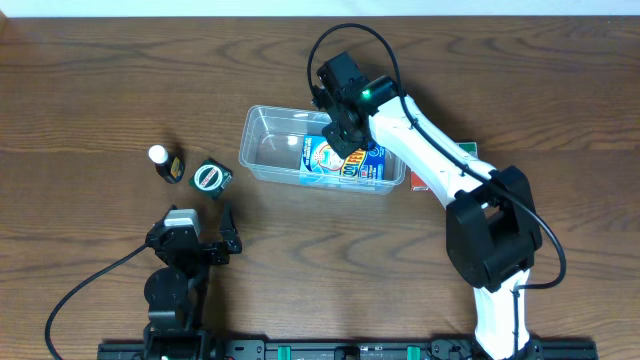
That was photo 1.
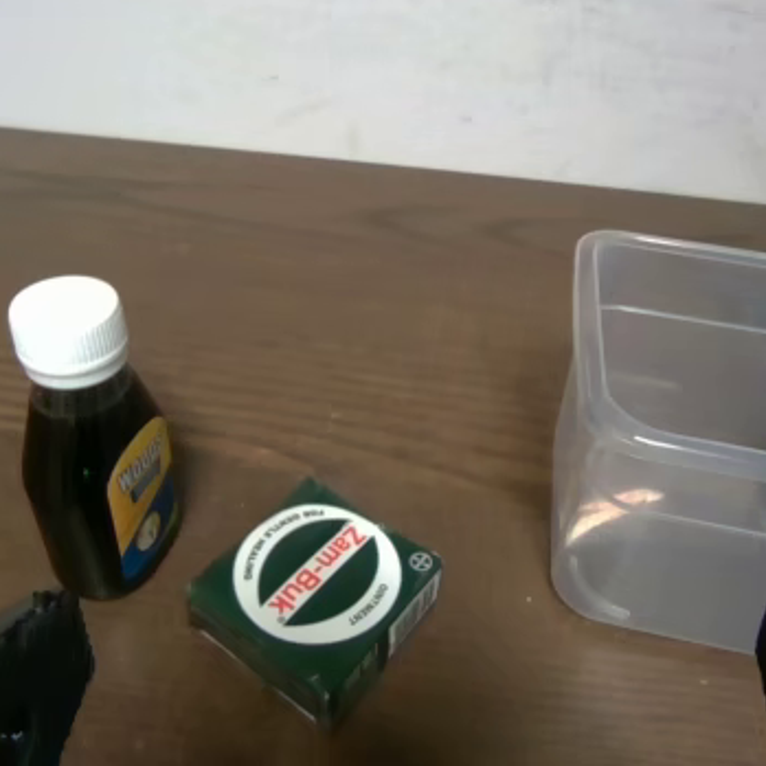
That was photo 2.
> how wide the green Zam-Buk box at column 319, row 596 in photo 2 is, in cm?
Approx. 6.4 centimeters.
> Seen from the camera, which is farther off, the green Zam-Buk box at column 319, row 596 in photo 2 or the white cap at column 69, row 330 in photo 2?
The green Zam-Buk box.
